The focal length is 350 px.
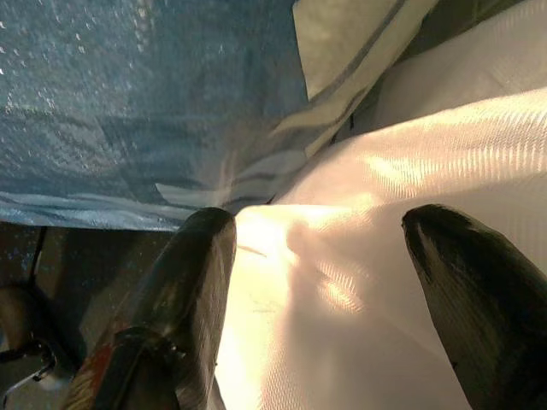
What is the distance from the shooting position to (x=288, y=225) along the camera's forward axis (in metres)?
0.190

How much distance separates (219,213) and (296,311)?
0.093m

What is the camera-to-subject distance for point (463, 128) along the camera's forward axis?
0.119 metres

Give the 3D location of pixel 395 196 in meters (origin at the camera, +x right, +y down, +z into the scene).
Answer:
(0.049, -0.002, 0.139)

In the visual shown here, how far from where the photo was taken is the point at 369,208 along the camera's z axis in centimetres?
14.8

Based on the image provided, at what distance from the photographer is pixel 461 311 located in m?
0.072

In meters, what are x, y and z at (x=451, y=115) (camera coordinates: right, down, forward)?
(0.067, -0.032, 0.128)

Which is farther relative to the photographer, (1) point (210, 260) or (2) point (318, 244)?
(2) point (318, 244)

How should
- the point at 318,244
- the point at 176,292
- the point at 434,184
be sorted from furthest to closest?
the point at 318,244 > the point at 434,184 > the point at 176,292

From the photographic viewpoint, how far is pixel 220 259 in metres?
0.076

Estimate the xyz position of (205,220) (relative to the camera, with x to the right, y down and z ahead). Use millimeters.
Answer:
(-16, 5, 80)

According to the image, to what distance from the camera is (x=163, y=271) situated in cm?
6.6

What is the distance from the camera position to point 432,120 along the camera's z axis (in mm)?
136

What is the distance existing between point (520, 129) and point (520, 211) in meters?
0.026

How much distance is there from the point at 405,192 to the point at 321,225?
0.158 feet

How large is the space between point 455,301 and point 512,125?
65mm

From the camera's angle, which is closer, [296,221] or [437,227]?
[437,227]

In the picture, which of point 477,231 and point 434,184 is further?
point 434,184

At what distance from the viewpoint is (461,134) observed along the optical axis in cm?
11.8

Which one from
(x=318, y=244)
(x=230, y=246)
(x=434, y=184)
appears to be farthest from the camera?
(x=318, y=244)

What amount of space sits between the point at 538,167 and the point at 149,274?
107 millimetres

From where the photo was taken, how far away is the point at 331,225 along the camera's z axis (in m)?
0.166
